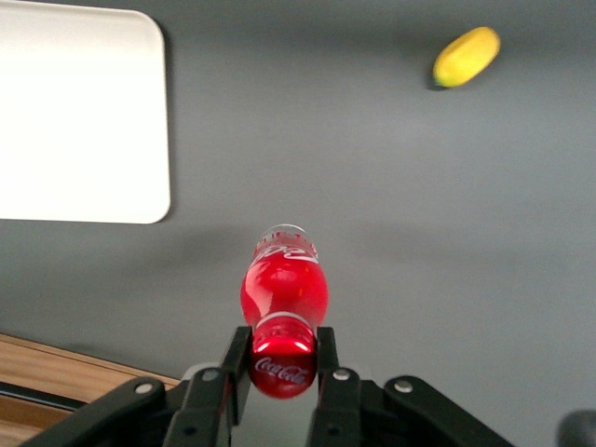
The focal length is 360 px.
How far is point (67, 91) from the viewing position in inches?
17.80

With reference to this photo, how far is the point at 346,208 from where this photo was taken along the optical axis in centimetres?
52.0

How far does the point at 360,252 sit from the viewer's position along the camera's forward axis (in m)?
0.539

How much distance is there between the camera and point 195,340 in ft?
1.810

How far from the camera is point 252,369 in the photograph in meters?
0.127

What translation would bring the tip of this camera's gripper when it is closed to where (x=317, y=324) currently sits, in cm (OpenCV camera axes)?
(1.7, -0.6, 1.2)

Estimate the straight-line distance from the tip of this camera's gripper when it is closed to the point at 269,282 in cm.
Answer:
3.2

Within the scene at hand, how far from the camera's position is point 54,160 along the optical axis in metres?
0.471

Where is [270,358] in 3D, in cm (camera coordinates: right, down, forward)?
(-1.1, 4.7, 12.5)

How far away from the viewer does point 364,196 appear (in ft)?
1.700

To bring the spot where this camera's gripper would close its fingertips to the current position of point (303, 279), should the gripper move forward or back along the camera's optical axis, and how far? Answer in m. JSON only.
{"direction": "forward", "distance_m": 0.022}

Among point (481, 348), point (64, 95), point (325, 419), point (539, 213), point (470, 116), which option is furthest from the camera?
point (481, 348)

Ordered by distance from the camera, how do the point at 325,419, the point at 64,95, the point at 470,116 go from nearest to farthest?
the point at 325,419 → the point at 64,95 → the point at 470,116

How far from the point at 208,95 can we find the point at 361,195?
24.9cm

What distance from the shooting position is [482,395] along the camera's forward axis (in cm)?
62.4

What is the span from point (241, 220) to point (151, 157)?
0.147 m

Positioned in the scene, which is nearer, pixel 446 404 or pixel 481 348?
pixel 446 404

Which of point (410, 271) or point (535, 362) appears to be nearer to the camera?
point (410, 271)

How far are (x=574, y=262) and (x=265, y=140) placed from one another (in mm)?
526

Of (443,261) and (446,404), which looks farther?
(443,261)

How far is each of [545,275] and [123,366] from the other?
683 mm

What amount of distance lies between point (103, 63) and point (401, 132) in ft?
1.311

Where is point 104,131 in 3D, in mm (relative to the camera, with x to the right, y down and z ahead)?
(-259, -121, 467)

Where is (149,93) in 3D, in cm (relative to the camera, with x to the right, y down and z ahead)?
(-19.7, -16.9, 46.0)

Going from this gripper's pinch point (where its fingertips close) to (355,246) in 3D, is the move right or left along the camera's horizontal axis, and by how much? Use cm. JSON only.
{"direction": "right", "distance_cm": 8.9}

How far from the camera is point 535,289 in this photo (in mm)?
580
